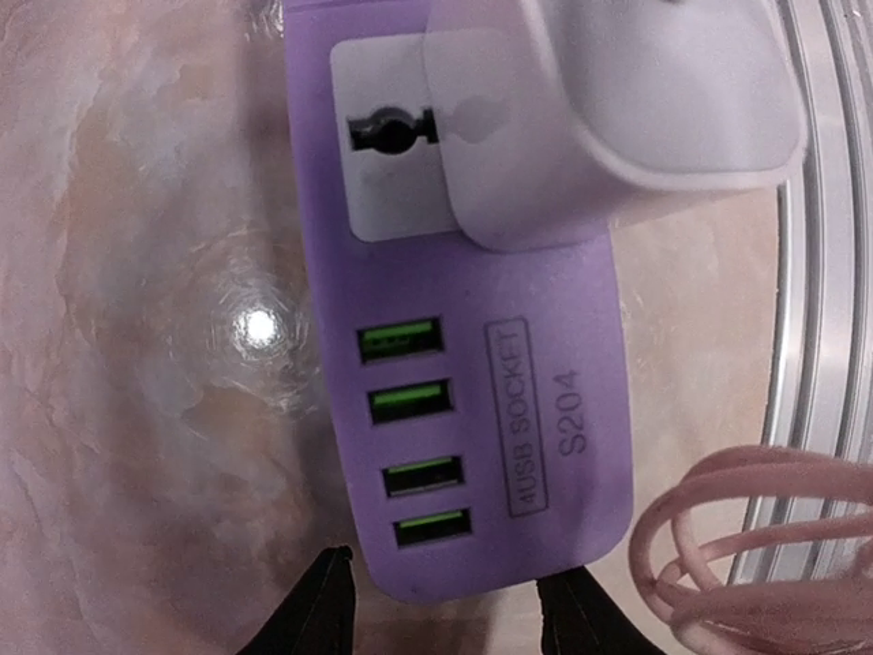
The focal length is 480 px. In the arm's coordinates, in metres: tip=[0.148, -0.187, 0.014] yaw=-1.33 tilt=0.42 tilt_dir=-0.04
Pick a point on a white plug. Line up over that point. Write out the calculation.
White plug: at (696, 105)
Going straight down, the gripper lands at: (444, 566)
Gap right in the picture ~ 0.017 m
Gap up in the picture ~ 0.072 m
Picture right, in the arm's axes = (cos(yaw), sin(yaw)) = (cos(-1.33), sin(-1.33)) = (0.238, -0.971)
Picture up, in the arm's axes = (-sin(yaw), cos(yaw)) = (0.971, 0.238)
Move = gap right * picture right + gap up * picture up = 0.017 * (0.238, -0.971) + 0.072 * (0.971, 0.238) = (0.074, 0.001) m
Goal = tip + move = (0.148, -0.187) + (0.074, 0.001) = (0.222, -0.186) m
Length of the move = sqrt(0.074**2 + 0.001**2) = 0.074 m
Lined up to begin with (within 0.02 m)? 0.074 >= 0.02, so no
